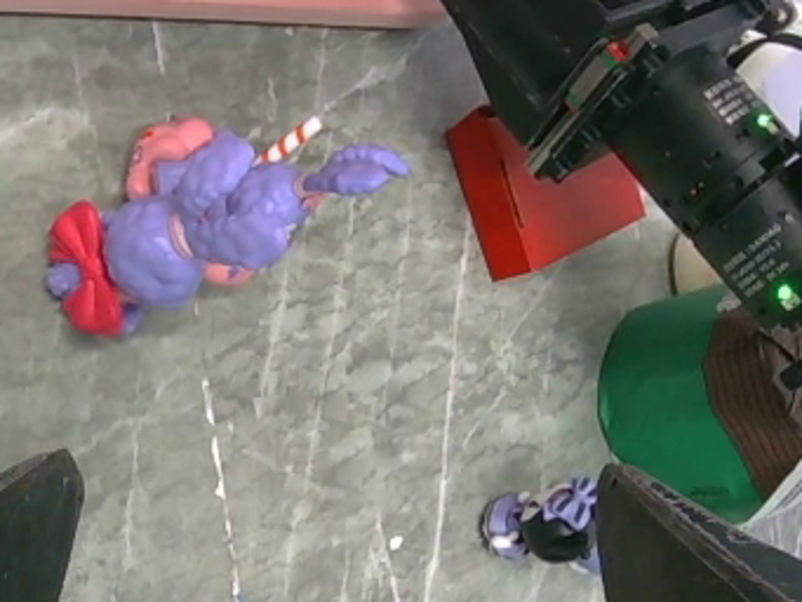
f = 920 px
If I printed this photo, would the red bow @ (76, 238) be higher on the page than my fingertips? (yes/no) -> yes
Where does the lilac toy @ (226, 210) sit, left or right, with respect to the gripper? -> left
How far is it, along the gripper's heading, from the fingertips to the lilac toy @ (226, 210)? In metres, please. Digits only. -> 0.130
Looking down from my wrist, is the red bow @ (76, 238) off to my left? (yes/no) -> yes
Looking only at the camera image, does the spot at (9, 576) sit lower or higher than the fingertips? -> lower
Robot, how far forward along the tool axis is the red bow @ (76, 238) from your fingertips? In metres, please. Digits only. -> 0.136
